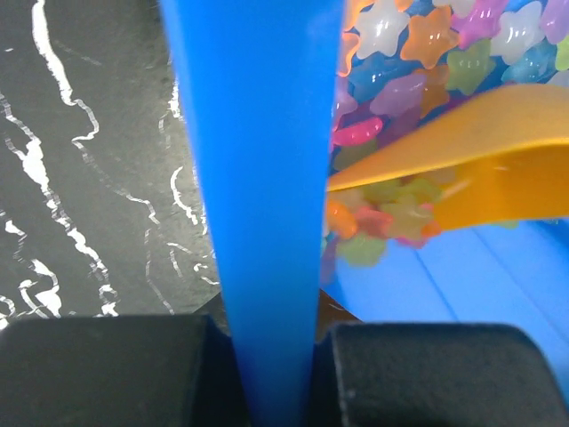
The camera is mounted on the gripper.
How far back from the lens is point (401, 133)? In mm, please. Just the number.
149

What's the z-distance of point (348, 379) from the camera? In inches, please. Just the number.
1.1

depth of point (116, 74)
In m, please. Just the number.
0.186

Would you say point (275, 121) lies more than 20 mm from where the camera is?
Yes

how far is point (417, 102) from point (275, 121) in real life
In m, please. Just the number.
0.131

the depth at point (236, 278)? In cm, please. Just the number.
4.4

